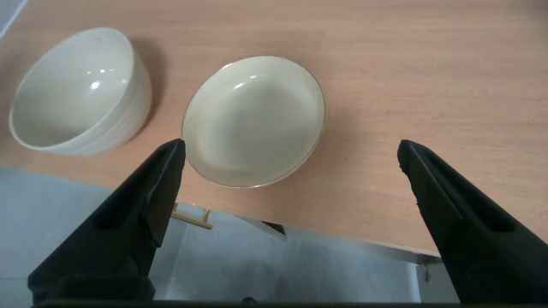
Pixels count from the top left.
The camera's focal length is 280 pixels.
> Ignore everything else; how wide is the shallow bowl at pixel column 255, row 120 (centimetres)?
13.3 cm
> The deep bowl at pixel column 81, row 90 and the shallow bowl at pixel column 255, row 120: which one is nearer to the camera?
the shallow bowl
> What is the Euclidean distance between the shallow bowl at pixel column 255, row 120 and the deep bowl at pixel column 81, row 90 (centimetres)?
21.5 cm
